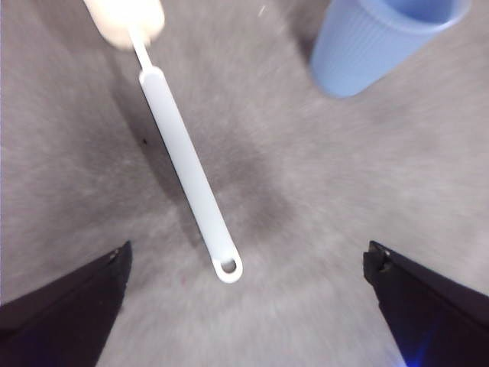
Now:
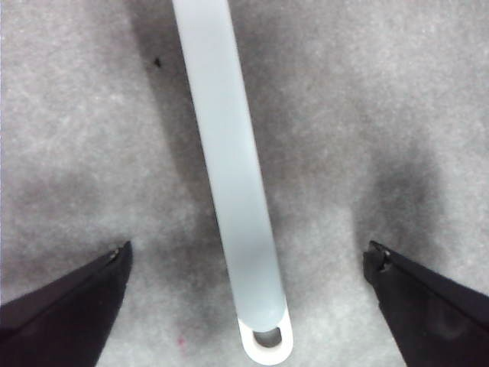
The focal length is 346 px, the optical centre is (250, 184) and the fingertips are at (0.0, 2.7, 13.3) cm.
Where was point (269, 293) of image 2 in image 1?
[225, 240]
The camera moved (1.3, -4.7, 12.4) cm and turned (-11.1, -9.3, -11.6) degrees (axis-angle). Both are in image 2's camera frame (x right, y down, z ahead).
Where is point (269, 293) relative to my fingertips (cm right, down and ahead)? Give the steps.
Same point in image 1: (225, 240)
Lens distortion: small
With the camera's turn undone = (225, 240) rotated by (11.1, 9.3, 11.6) degrees = (277, 172)
Disparity in y = 172 − 293 = -121 px
Pixels from centre = 172 − 184 = -12 px
Depth = (focal length × move down − pixels from centre × move ahead) ÷ disparity = (346 × (-4.7) − (-12) × 12.4) ÷ (-121) = (-1626.2 − (-148.8)) ÷ (-121) = -1477.4 ÷ (-121) = 12.2 cm
Right of the camera = (x − centre x) × depth ÷ focal length = (269 − 250) × 12.2 ÷ 346 = 0.7 cm
Down from the camera = (y − centre y) × depth ÷ focal length = (293 − 184) × 12.2 ÷ 346 = 3.8 cm
From the fingertips = (right, down, depth) − fingertips = (0.7, 3.8, 12.2) − (0.0, 2.7, 13.3) = (0.7, 1.1, -1.1) cm
Between the fingers? yes
